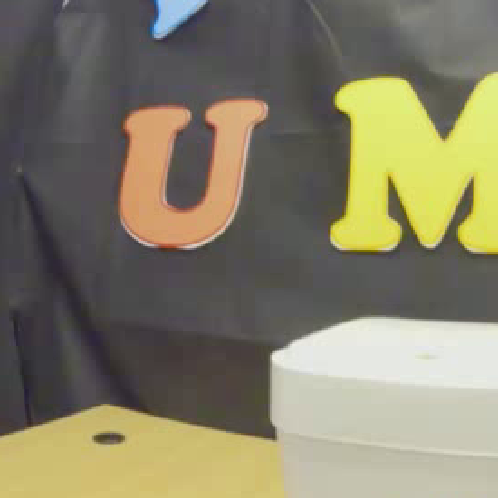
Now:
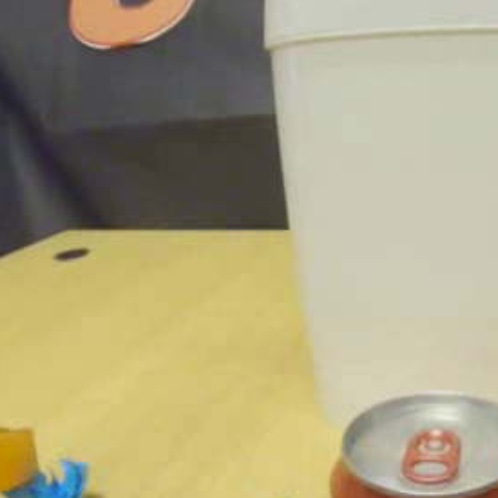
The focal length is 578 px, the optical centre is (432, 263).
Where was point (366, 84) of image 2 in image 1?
[347, 477]
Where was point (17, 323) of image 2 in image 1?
out of view
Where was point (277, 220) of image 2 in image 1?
hidden
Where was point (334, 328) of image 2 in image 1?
out of view
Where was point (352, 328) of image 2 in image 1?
out of view
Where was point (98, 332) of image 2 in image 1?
out of view
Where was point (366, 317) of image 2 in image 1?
out of view
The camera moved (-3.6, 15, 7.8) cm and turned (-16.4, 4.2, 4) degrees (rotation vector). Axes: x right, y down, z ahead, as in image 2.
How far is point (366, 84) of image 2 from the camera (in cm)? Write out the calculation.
Match in image 1: (347, 477)
Lens distortion: too large to triangulate
Estimated depth: about 26.3 cm
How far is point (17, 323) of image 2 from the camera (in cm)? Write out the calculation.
Match in image 1: out of view, so can't triangulate
Estimated depth: about 50.4 cm
